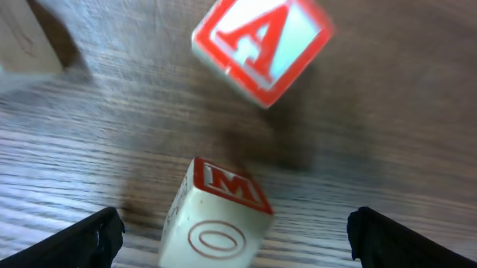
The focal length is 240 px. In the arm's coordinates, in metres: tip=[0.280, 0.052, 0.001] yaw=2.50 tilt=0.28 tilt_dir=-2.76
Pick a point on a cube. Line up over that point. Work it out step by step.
Cube: at (260, 48)
Where the gripper would land: (236, 220)
Gap right in the image: about 0.005 m
Gap up in the image: about 0.062 m
Image right, in the arm's axes = (cos(yaw), sin(yaw)) = (cos(2.50), sin(2.50)) = (-0.801, 0.598)
Image up, in the arm's axes = (-sin(yaw), cos(yaw)) = (-0.598, -0.801)
Move = gap right * image right + gap up * image up = 0.005 * (-0.801, 0.598) + 0.062 * (-0.598, -0.801) = (-0.041, -0.047) m
Goal = tip + move = (0.280, 0.052) + (-0.041, -0.047) = (0.239, 0.005) m
Distance to move = sqrt((-0.041)^2 + (-0.047)^2) = 0.062 m
Lined up already (within 0.02 m)? 0.062 >= 0.02, so no
